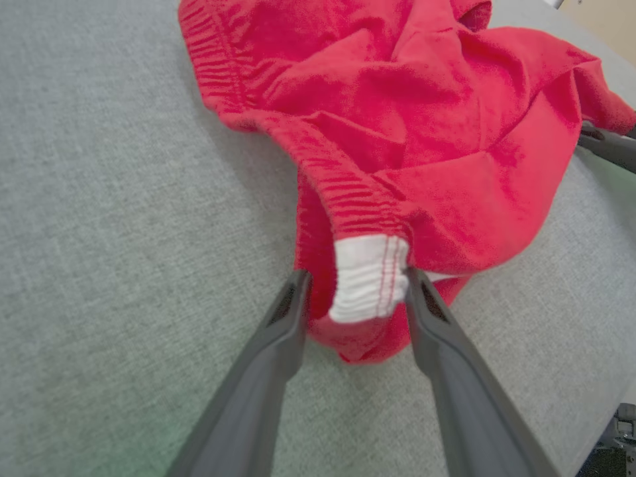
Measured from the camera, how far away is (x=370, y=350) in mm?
104

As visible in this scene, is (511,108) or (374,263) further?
(511,108)

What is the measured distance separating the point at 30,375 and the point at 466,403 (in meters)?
0.106

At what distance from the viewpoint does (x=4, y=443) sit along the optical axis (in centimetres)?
8.0

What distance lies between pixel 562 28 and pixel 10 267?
0.468m

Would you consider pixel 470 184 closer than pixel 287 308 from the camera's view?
No

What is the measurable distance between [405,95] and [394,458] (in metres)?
0.132

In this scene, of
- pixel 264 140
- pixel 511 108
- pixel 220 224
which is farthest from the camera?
pixel 511 108

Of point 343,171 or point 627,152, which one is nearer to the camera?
point 343,171

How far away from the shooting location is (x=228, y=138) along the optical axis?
134mm

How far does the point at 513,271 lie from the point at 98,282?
15.6 cm

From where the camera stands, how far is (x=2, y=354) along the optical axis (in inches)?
3.48

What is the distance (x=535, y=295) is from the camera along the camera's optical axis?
13.6 centimetres

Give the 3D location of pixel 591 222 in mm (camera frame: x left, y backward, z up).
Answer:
(-154, -168, 9)

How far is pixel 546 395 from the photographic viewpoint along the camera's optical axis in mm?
118

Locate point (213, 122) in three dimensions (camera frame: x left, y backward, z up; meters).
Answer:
(0.043, -0.137, 0.048)

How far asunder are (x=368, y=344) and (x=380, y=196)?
1.81 inches

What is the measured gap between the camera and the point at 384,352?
0.105m

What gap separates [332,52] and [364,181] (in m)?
0.077

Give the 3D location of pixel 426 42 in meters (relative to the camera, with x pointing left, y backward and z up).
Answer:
(-0.048, -0.137, 0.087)

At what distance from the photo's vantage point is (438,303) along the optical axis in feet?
0.276

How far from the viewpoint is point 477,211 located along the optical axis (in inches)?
4.52

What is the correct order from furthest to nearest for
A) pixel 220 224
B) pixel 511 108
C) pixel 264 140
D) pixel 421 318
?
pixel 511 108, pixel 264 140, pixel 220 224, pixel 421 318
